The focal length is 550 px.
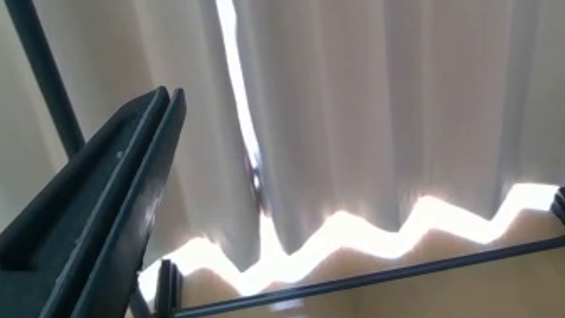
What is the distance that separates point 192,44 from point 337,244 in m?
0.460

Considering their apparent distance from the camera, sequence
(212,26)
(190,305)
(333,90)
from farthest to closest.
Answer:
(190,305), (333,90), (212,26)

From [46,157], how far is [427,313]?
649 mm

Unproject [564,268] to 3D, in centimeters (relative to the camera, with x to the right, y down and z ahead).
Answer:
(47.9, 18.6, 89.5)

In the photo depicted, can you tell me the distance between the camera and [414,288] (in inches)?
35.95

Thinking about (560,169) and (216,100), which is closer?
(216,100)

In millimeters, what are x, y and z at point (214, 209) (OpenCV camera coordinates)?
(-108, 80, 922)

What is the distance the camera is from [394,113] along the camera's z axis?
0.840 m

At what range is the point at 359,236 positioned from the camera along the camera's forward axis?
999 millimetres

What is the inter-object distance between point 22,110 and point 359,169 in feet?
1.706

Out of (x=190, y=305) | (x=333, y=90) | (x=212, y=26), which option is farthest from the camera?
(x=190, y=305)

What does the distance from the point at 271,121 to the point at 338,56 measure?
0.460ft

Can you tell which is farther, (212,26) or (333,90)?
(333,90)

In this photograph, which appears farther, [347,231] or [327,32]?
[347,231]

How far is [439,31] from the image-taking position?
778 millimetres

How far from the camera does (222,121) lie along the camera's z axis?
80.6 cm

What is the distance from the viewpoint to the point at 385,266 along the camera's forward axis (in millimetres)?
952

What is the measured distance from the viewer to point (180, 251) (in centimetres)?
102.1

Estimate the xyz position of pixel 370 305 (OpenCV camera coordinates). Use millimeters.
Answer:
(147, 238, 902)

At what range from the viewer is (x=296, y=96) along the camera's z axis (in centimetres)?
82.4

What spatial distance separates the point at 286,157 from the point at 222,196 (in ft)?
0.394

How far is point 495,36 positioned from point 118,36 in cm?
53.4

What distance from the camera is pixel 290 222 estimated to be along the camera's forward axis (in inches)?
37.60
